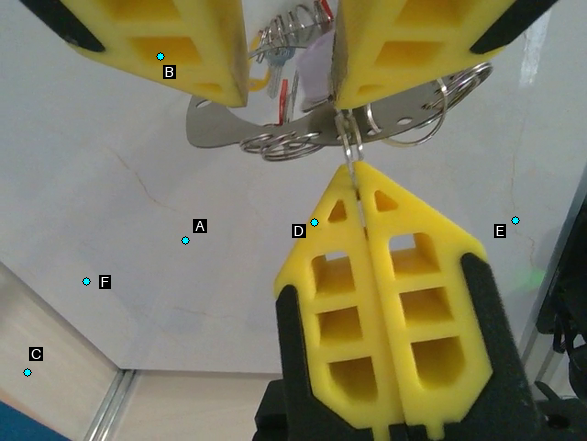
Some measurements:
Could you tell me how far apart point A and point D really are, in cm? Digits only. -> 36.3
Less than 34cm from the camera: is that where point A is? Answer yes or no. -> no
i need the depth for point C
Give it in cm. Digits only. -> 57.2
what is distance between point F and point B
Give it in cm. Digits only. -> 53.8
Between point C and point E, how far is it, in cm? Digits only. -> 72.4
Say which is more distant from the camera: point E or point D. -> point E
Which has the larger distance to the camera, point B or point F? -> point F
